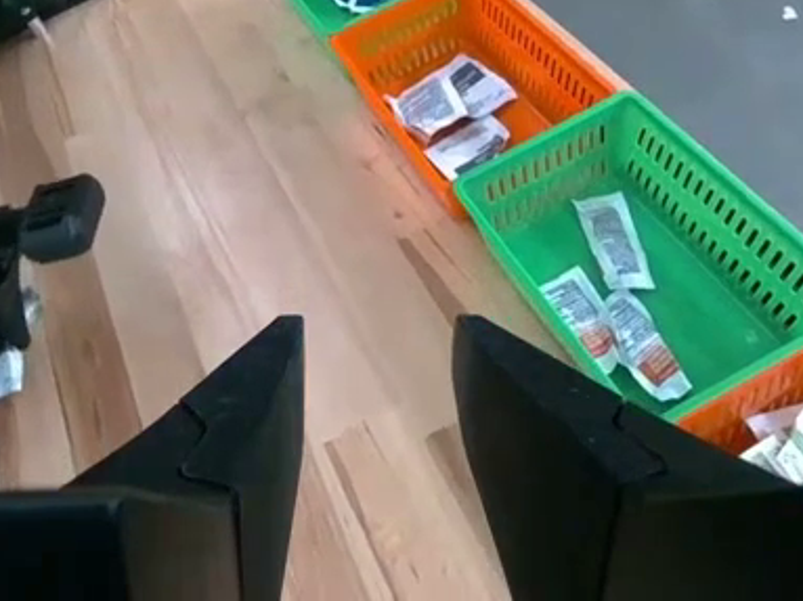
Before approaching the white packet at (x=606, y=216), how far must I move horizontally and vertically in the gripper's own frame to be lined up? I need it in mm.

right: 146 millimetres / down: 73 millimetres

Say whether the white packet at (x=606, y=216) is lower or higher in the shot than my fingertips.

higher

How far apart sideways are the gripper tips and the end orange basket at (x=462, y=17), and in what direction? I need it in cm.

right: 8.4 centimetres

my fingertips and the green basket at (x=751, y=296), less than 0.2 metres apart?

nope

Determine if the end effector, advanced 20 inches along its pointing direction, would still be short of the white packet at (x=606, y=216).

nope

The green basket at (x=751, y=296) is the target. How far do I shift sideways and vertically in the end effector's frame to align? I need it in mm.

right: 197 millimetres / down: 92 millimetres

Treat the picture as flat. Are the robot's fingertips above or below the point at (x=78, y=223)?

below

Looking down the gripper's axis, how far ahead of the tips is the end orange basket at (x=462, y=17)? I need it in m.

0.393 metres

